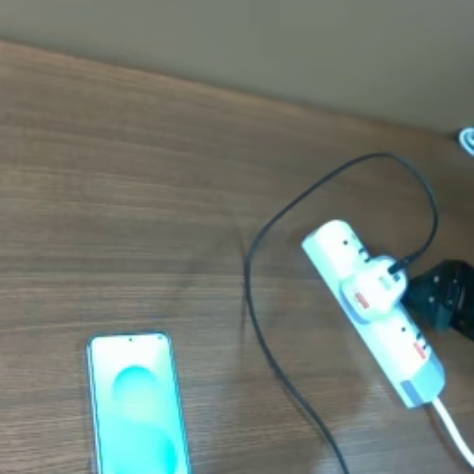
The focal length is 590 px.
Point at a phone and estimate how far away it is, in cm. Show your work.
Pixel: (139, 428)
Edges: (96, 437), (183, 426)
Size in pixels = √((183 − 96)² + (437 − 426)²) = 88 px
Physical size ≈ 6.9 cm
Distance = focal length × physical size ÷ size in pixels = 590 × 6.9 ÷ 88 = 46.3 cm
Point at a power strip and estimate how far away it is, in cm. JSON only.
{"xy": [404, 355], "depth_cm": 59.2}
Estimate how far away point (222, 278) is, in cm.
55.5
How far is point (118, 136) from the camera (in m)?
0.570
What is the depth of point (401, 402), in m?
0.595
